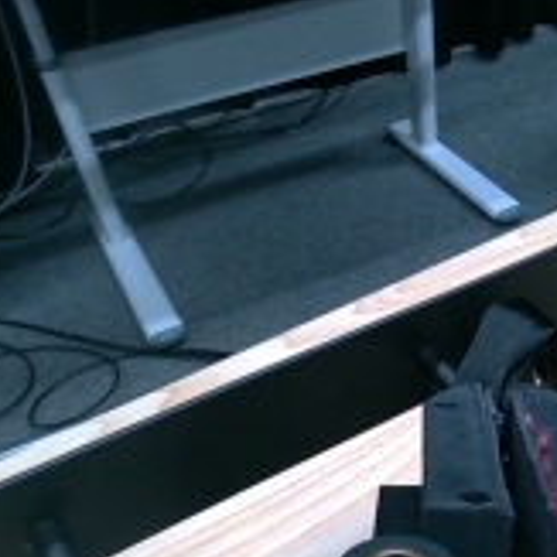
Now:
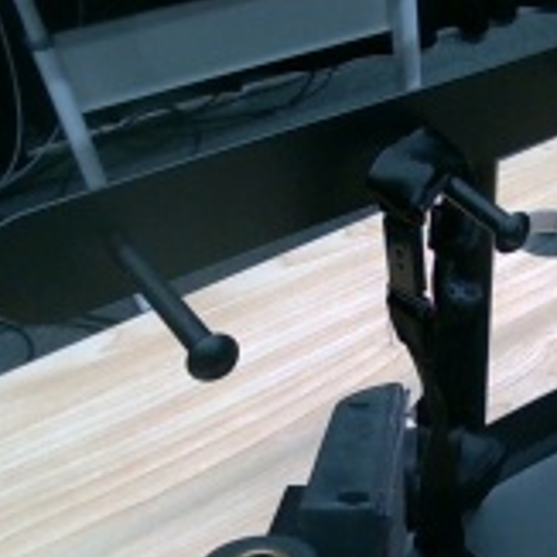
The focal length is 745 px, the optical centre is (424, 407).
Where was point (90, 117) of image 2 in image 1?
[98, 137]
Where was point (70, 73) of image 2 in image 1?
[78, 94]
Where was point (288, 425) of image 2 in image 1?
[288, 543]
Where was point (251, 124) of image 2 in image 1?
[262, 143]
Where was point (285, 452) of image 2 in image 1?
out of view
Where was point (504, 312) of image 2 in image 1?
hidden
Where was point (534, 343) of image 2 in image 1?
out of view
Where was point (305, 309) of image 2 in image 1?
hidden
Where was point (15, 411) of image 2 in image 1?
out of view
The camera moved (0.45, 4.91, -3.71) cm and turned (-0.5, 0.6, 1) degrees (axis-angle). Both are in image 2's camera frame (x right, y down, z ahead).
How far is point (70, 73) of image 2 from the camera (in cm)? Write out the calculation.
In image 1: (78, 94)
Lens distortion: small
Without the rotation = (78, 94) rotated by (0.5, -0.6, -1) degrees = (62, 91)
Disparity in y = 91 - 73 = 18 px
Pixels from centre = 91 - 407 = -316 px
Depth = (focal length · move down - pixels from centre · move ahead) / disparity = (745 · 4.91 - (-316) · (-3.71)) / 18 = (3657.95 - 1172.36) / 18 = 2485.59 / 18 = 138.1 cm
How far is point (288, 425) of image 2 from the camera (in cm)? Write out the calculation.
In image 1: (288, 543)
Lens distortion: small
Without the rotation = (288, 543) rotated by (0.5, -0.6, -1) degrees = (282, 539)
Disparity in y = 539 - 425 = 114 px
Pixels from centre = 539 - 407 = 132 px
Depth = (focal length · move down - pixels from centre · move ahead) / disparity = (745 · 4.91 - 132 · (-3.71)) / 114 = (3657.95 - (-489.72)) / 114 = 4147.67 / 114 = 36.4 cm
